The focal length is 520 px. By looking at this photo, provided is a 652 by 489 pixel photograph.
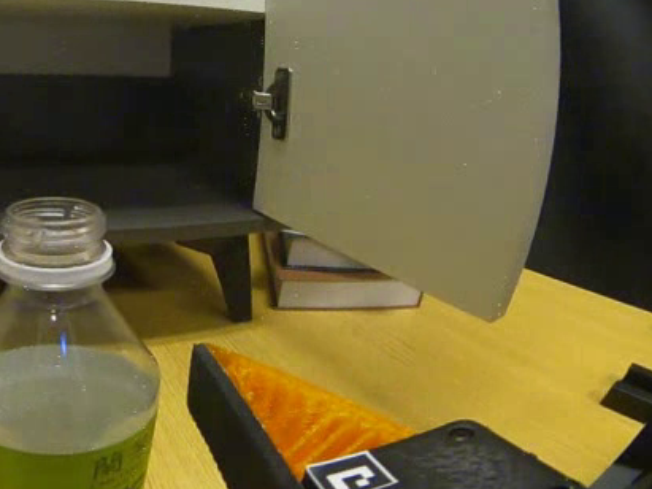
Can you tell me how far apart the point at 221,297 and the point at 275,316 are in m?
0.064

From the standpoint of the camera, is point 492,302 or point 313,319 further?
point 313,319

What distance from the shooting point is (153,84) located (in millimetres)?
623

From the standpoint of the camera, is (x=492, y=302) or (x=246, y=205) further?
(x=246, y=205)

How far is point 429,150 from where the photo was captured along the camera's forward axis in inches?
12.07

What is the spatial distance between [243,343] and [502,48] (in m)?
0.339

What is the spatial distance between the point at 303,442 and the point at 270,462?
1.3 cm

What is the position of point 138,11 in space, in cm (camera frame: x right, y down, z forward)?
(-15.0, -22.7, 37.9)

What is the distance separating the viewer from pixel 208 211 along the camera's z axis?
0.430 m

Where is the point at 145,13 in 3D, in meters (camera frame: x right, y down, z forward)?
(-0.150, -0.233, 0.395)

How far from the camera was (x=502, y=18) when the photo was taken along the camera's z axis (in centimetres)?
24.2

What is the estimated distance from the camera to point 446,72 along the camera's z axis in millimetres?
283

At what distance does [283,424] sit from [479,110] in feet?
0.713

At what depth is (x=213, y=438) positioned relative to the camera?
14.2 centimetres

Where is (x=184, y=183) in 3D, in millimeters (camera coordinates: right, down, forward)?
(-147, -72, 515)

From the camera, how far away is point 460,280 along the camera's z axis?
30.4 cm

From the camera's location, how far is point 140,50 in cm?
58.6

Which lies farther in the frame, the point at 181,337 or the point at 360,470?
the point at 181,337

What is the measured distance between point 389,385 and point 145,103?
0.503 m

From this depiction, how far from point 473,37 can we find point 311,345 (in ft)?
1.075

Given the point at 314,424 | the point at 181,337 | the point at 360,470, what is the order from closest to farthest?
the point at 360,470, the point at 314,424, the point at 181,337

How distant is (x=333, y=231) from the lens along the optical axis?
0.384m

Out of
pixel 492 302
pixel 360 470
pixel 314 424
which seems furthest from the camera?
pixel 492 302
